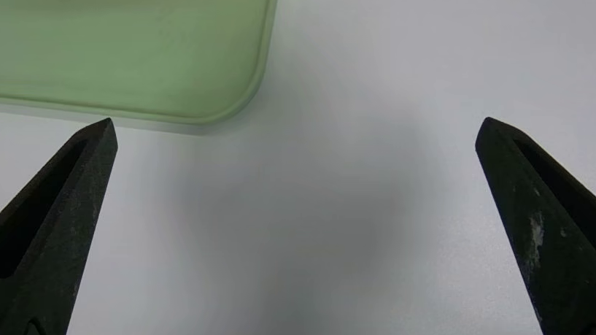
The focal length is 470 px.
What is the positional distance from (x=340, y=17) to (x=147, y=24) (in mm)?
111

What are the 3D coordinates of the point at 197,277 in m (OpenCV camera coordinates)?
(-0.052, 0.056, 0.239)

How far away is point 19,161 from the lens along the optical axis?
26.8 centimetres

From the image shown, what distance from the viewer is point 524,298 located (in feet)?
0.703

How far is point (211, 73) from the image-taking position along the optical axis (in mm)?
256

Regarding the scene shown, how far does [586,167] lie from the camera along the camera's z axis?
0.220 m

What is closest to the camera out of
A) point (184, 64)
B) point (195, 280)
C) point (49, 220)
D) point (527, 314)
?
point (49, 220)

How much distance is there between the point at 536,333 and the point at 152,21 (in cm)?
24.8

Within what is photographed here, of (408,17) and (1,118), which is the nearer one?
(408,17)

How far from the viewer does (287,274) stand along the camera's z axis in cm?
23.2

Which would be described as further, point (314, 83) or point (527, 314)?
point (314, 83)

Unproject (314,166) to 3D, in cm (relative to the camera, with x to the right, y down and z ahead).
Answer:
(0.7, -0.1, 23.9)

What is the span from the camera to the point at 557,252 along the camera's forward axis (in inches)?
3.36

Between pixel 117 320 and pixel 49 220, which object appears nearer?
pixel 49 220

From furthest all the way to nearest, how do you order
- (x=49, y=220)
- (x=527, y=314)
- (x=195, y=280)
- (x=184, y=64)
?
1. (x=184, y=64)
2. (x=195, y=280)
3. (x=527, y=314)
4. (x=49, y=220)

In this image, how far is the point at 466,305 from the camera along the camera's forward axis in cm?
21.7

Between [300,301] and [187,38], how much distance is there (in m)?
0.155

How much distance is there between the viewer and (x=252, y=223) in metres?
0.239

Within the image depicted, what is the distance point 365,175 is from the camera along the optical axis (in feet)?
0.768

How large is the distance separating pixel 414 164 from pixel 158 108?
139 mm

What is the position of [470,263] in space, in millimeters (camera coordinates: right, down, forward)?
(76, 43, 220)

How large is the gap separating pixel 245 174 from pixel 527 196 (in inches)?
6.50

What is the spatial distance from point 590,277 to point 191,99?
0.213 metres
